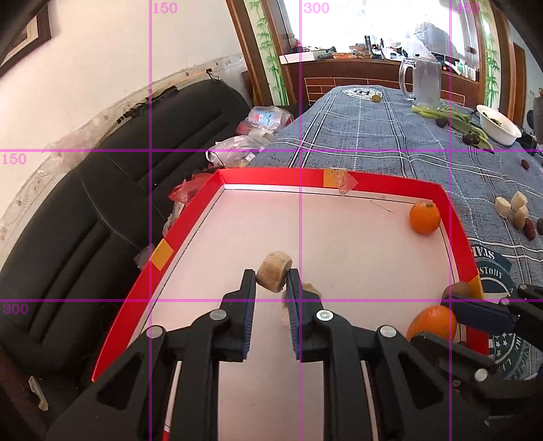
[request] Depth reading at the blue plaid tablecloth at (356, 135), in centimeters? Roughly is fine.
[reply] 31 centimeters
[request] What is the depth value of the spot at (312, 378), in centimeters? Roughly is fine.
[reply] 10 centimeters
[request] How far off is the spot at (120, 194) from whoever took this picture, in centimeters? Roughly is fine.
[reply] 63 centimeters
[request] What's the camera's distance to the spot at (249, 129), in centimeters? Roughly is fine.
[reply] 92 centimeters
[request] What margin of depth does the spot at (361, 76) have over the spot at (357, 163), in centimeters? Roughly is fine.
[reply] 57 centimeters
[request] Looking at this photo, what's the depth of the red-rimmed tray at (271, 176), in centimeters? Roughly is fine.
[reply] 23 centimeters
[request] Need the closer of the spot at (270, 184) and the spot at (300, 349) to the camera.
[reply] the spot at (300, 349)
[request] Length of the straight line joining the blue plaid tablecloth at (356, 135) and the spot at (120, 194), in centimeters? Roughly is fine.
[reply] 78 centimeters
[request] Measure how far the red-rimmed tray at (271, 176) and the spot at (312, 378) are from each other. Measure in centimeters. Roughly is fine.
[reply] 20 centimeters
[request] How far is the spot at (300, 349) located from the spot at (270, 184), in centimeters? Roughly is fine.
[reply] 19 centimeters
